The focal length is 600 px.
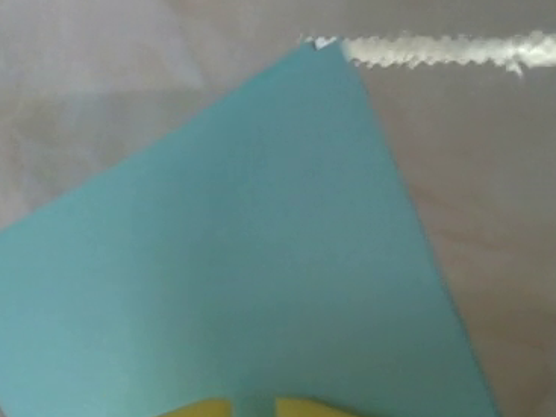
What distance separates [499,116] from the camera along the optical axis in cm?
6.3

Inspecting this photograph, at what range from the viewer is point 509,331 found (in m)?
0.069

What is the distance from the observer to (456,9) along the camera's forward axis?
0.062m

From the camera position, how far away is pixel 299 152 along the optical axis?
0.258ft

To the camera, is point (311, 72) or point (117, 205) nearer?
point (311, 72)

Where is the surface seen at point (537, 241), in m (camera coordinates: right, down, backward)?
(0.027, 0.004, -0.064)

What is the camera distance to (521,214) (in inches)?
2.53

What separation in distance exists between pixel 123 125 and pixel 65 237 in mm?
31

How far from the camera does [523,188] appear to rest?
0.063 meters

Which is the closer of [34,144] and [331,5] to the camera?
[331,5]

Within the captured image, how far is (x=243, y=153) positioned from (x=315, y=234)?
0.051 feet

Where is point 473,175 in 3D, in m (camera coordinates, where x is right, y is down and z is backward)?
(0.021, -0.004, -0.066)

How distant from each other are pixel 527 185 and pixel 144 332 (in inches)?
2.88

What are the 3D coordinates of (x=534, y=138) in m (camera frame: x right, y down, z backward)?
(0.026, -0.007, -0.061)

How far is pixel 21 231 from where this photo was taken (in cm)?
12.6

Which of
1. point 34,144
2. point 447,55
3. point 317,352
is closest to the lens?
point 447,55

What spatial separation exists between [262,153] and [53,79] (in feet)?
0.164

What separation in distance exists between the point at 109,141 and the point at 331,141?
4.6 cm

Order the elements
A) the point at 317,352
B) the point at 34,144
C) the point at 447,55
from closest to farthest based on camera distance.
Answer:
the point at 447,55
the point at 317,352
the point at 34,144

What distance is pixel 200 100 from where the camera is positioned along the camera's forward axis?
0.087m

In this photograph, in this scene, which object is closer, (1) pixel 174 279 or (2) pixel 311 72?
(2) pixel 311 72

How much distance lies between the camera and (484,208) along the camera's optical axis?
0.067 meters
